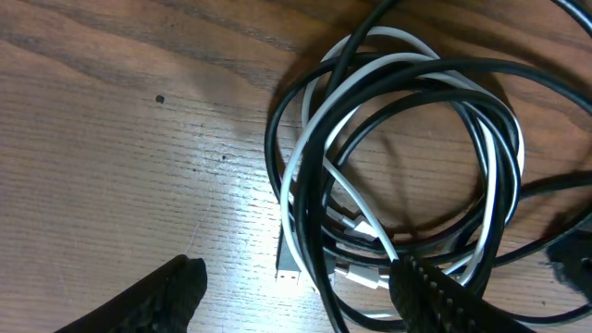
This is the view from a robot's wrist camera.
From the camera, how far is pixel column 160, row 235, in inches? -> Approx. 6.1 inches
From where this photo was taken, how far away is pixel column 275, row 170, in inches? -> Approx. 5.4 inches
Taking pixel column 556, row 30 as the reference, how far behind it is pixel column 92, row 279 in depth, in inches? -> Approx. 1.8 inches
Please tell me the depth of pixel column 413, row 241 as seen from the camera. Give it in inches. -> Approx. 6.3 inches
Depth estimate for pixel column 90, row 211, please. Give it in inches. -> Approx. 5.8 inches
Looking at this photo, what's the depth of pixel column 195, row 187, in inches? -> Approx. 5.7 inches
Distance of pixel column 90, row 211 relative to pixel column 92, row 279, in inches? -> Approx. 1.8 inches
